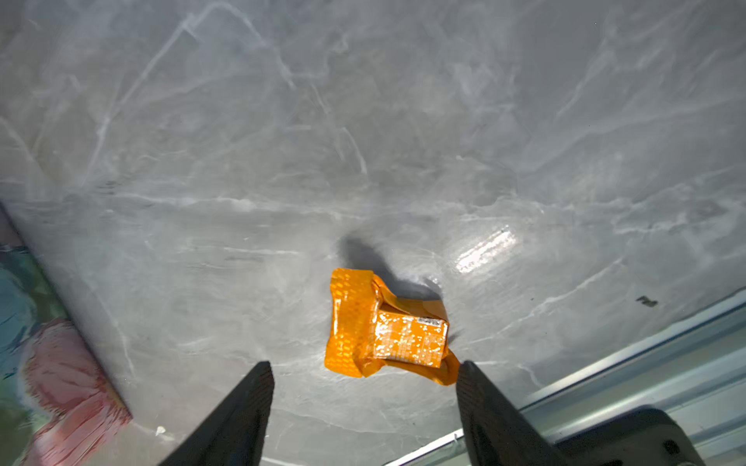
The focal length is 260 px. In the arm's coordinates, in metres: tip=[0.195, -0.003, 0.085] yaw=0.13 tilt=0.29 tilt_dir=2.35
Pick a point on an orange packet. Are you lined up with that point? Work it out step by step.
Orange packet: at (384, 326)
Spot straight below the gripper: (379, 290)
Offset right in the picture: about 0.002 m
Offset up in the picture: about -0.019 m
Picture right, in the arm's axes = (cos(yaw), sin(yaw)) = (cos(0.13), sin(0.13)) = (0.992, 0.130)
Picture up, in the arm's axes = (-sin(yaw), cos(yaw)) = (-0.130, 0.992)
Move = offset right * picture right + offset up * picture up = 0.002 * (0.992, 0.130) + (-0.019) * (-0.130, 0.992) = (0.004, -0.019) m
Goal = tip + move = (0.195, -0.003) + (0.004, -0.019) = (0.199, -0.022) m
Distance to move = sqrt(0.004^2 + (-0.019)^2) = 0.019 m
Lined up (within 0.02 m)? 0.019 < 0.02, so yes
